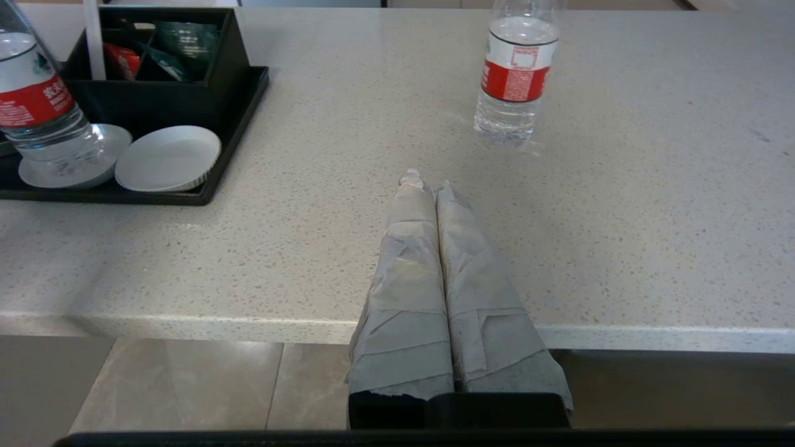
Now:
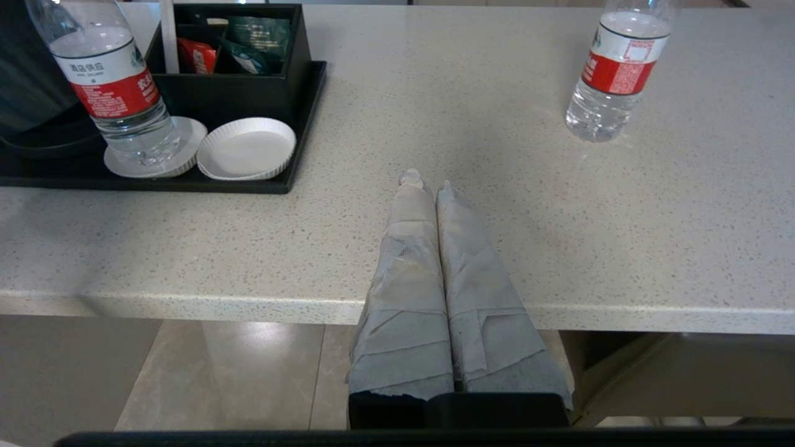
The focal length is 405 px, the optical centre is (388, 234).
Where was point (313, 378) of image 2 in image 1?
[272, 376]
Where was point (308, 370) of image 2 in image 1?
[267, 369]
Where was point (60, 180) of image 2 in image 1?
out of view
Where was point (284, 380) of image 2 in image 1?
[243, 379]
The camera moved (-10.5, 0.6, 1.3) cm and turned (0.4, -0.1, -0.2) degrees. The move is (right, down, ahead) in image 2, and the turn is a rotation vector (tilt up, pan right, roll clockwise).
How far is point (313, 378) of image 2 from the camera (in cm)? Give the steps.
Same point in image 1: (272, 376)
Lens distortion: small
With the camera's turn undone = (272, 376) rotated by (-0.4, 0.1, 0.2) degrees = (272, 379)
Shift in x = 272 - 313 = -41 px
Pixels from centre = 272 - 388 = -116 px
Depth = (focal length * move right - pixels from centre * move ahead) / shift = (405 * (-10.5) - (-116) * 1.3) / (-41) = (-4252.5 - (-150.8)) / (-41) = -4101.7 / (-41) = 100.0 cm
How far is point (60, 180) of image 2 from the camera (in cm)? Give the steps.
Same point in image 1: out of view, so can't triangulate
Depth ≈ 40.0 cm
